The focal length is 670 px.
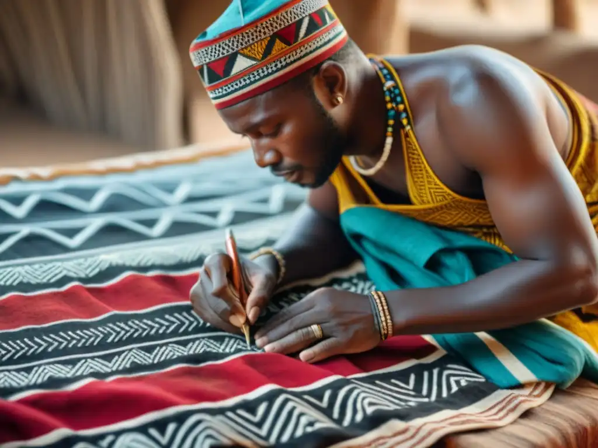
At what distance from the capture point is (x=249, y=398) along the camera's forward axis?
972mm

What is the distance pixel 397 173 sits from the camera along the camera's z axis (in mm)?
1289

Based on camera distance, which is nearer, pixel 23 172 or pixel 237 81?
pixel 237 81

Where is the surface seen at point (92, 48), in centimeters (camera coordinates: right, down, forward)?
(-87, -74, 284)

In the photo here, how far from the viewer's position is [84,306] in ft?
4.11

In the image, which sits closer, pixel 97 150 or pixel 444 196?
pixel 444 196

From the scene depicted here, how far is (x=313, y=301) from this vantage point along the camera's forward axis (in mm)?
1138

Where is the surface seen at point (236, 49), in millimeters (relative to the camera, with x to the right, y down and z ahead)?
(-102, -283, 1091)

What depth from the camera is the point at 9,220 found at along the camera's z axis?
1585mm

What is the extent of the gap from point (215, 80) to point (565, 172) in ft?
1.90

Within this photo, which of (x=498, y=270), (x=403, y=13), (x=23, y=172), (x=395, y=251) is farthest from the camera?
(x=403, y=13)

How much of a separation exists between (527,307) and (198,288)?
1.87ft

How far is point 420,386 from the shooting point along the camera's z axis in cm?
106

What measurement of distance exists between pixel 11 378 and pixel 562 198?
2.84 feet

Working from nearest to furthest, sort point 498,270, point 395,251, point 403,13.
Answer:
point 498,270, point 395,251, point 403,13

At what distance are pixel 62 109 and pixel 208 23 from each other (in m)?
0.79

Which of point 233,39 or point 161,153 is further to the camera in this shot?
point 161,153

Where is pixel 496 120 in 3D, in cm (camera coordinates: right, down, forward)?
(30, -16, 103)

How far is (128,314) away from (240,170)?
0.87 metres

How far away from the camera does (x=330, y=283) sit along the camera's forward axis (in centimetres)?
140

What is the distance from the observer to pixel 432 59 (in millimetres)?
1209

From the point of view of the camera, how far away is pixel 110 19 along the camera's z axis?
8.98 feet

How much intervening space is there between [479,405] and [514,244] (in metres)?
0.25
